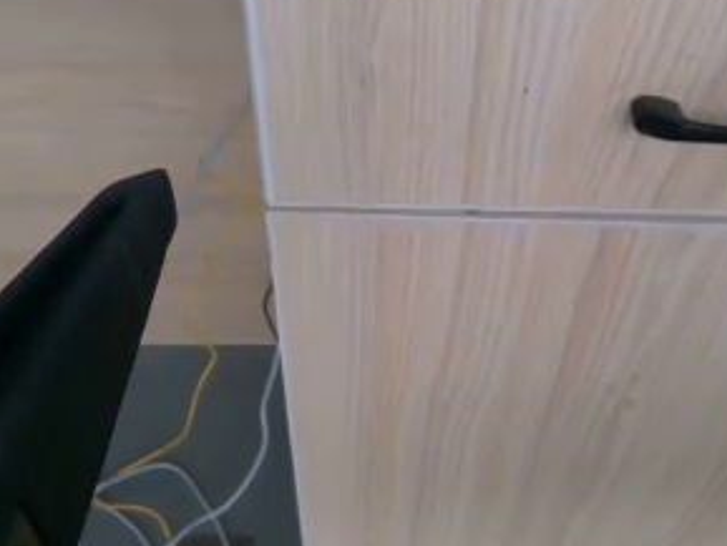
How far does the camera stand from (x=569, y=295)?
45.5 centimetres

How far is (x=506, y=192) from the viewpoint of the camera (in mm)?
387

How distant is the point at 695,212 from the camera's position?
1.317 feet

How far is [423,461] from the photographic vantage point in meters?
0.598

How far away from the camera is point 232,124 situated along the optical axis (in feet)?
3.125

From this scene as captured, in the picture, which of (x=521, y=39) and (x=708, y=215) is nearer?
(x=521, y=39)

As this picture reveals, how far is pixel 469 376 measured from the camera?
52.3 cm

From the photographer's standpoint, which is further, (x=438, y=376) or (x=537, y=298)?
(x=438, y=376)

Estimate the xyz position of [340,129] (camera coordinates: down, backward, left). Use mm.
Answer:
(-61, -353, 8)

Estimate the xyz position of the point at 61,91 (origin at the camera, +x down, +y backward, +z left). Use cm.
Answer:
(-19.8, -92.7, 32.7)

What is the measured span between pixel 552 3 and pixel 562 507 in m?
0.457

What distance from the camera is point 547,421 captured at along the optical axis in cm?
56.3

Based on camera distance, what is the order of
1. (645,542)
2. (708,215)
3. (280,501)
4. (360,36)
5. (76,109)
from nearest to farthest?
(360,36), (708,215), (645,542), (76,109), (280,501)

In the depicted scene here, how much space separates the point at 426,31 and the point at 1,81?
29.38 inches

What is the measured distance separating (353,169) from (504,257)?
10.3 centimetres

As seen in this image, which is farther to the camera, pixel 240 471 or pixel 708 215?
pixel 240 471

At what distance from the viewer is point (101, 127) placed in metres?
0.962

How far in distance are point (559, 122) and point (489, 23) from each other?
63 millimetres

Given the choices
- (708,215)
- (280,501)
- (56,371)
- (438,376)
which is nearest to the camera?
(56,371)

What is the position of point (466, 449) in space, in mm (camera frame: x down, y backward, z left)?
(125, -587, -75)

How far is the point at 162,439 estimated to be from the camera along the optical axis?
1.176 meters

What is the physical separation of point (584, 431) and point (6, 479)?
0.533m

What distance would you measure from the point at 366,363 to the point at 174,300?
2.418 feet
